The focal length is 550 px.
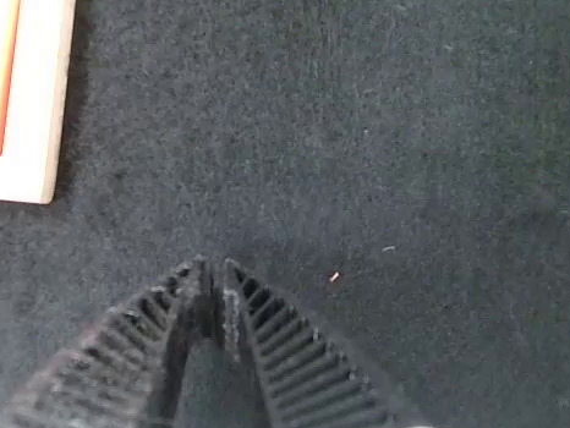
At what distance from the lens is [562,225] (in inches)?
5.59

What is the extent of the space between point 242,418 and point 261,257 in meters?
0.038

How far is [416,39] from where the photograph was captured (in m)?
0.141

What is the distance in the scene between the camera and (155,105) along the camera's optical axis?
0.134 meters

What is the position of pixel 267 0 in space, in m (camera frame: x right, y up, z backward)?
(-0.004, 0.054, -0.138)

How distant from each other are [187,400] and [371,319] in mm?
48

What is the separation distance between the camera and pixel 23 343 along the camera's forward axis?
0.420 ft

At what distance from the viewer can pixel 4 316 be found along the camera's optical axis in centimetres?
12.8

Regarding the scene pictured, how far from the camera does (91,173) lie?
0.433ft

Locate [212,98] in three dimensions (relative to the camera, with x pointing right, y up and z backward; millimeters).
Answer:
(-18, 29, -135)

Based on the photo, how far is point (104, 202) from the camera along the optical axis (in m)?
0.132

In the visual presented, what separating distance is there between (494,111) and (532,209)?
2.6 centimetres

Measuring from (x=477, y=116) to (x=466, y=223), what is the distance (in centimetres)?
2.7

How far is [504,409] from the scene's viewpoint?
138 mm

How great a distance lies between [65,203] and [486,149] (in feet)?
0.340

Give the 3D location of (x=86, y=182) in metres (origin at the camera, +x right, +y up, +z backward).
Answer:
(-0.048, 0.008, -0.132)

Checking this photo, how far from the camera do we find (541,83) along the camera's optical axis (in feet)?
0.469

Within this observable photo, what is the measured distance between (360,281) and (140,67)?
2.96 inches
